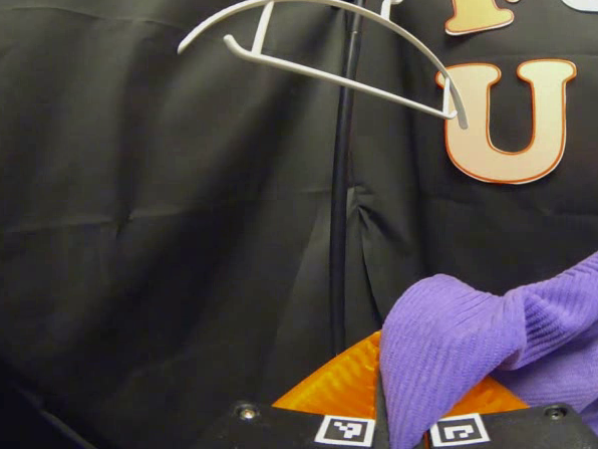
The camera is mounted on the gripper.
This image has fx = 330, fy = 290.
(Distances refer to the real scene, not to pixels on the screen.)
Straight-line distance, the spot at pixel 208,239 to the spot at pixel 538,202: 670 millimetres.
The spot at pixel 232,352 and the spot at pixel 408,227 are 551 millimetres apart.
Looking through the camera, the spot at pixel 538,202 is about 523 millimetres away.
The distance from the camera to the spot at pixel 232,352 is 650 millimetres.
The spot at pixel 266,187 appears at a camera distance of 673 millimetres.
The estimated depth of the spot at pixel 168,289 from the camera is 563 millimetres.
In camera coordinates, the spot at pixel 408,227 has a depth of 781 millimetres.
